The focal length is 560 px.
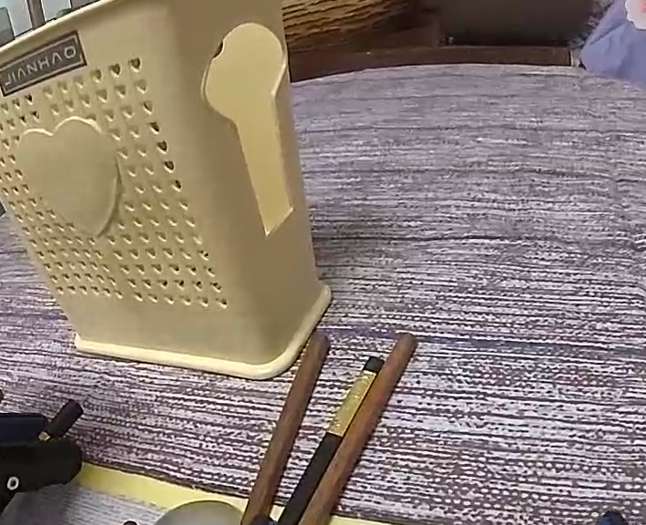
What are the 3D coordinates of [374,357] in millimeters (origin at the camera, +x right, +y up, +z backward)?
(20, -37, -215)

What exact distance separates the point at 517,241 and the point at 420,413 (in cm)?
11.7

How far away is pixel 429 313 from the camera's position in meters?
0.24

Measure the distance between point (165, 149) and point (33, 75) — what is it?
63 millimetres

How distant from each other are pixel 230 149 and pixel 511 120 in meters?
0.30

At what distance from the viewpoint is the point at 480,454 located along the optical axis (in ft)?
0.56

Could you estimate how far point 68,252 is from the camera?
0.769 ft

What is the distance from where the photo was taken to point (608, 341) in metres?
0.20

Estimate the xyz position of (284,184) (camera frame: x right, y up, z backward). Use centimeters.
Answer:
(-1.5, 3.1, -21.8)

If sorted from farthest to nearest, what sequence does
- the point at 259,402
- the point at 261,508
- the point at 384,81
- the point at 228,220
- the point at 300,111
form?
the point at 384,81 → the point at 300,111 → the point at 259,402 → the point at 228,220 → the point at 261,508

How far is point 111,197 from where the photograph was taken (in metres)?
0.20

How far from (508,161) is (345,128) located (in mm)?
152

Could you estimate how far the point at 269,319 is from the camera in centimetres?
21.8

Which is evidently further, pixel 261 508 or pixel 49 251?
pixel 49 251

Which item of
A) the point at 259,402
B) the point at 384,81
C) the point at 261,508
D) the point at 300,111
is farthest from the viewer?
the point at 384,81

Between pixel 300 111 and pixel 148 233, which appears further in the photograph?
pixel 300 111

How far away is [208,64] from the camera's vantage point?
0.537 ft

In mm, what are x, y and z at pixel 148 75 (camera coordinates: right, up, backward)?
(-54, 58, -158)

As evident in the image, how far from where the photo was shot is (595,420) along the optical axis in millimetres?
169

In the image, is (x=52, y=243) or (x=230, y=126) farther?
(x=52, y=243)

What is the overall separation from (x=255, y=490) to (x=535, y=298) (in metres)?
0.14

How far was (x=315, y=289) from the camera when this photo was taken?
0.25 metres

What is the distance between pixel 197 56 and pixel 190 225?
0.06 metres
